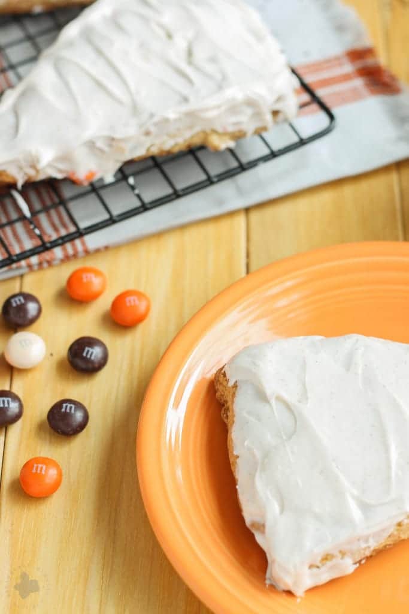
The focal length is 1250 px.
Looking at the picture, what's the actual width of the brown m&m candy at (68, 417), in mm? I'd estimate 13 millimeters.
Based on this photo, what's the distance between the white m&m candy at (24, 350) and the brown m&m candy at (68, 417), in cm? Around 3.0 centimeters.
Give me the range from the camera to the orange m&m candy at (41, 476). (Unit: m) It's about 0.382 meters away.
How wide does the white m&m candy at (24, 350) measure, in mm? 14 millimeters wide.
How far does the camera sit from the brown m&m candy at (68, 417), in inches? 15.5 inches.
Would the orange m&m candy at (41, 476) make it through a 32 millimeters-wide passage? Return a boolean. true
